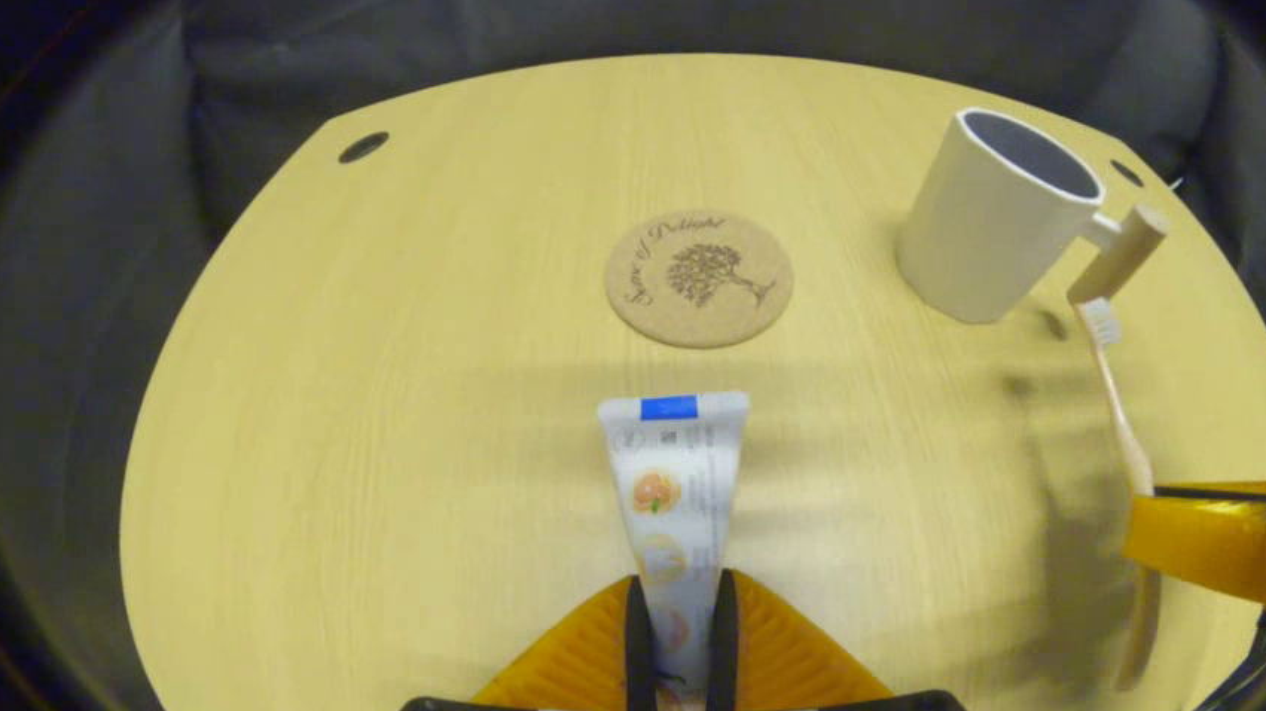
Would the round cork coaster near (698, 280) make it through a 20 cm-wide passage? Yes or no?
Yes
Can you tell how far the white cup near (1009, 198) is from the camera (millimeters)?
Approximately 145 mm.
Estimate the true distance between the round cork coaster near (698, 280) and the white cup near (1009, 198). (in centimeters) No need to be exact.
I get 15 cm.
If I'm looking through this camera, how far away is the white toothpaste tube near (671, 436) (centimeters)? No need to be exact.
The white toothpaste tube near (671, 436) sits about 14 cm away.
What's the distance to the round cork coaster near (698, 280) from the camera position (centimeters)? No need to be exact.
Maybe 22 cm.
